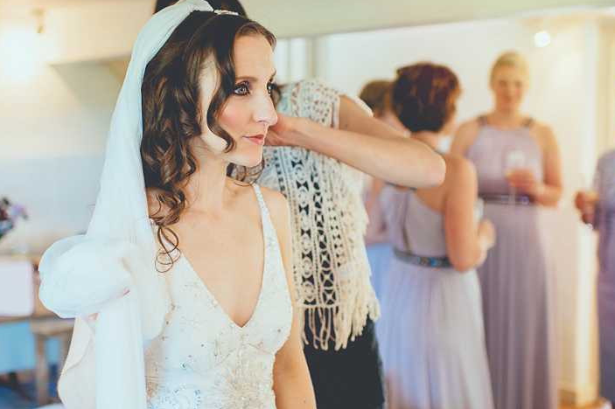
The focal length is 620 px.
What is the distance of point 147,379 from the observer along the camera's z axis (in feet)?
4.05

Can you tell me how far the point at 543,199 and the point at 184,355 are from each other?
9.37ft

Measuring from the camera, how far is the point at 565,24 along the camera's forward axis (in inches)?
155

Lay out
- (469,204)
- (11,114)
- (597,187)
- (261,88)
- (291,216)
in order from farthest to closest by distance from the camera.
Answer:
(11,114)
(597,187)
(469,204)
(291,216)
(261,88)

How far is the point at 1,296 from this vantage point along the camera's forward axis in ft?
11.3

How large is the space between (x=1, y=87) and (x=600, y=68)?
4062 mm

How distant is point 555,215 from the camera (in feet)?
13.6

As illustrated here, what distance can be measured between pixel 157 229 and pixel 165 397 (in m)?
0.33

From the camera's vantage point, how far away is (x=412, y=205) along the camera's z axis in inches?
110

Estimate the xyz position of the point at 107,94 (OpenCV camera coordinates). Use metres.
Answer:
(-1.67, -0.91, 5.05)

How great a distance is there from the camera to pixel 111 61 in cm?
494

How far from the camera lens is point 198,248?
49.6 inches

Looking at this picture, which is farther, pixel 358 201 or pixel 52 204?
pixel 52 204

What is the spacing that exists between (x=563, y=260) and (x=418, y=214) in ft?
5.87

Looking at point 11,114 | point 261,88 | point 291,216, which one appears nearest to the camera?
point 261,88

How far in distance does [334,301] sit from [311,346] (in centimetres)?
15

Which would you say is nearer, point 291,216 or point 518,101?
point 291,216

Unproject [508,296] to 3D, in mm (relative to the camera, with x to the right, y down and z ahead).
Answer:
(1077, 495, 3447)

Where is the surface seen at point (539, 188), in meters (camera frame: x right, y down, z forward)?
(1.28, -0.09, 3.53)

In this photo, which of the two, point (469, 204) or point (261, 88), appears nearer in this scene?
point (261, 88)

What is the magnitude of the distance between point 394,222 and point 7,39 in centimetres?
328

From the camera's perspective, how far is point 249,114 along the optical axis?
1.22m

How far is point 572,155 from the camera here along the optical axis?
4.04m
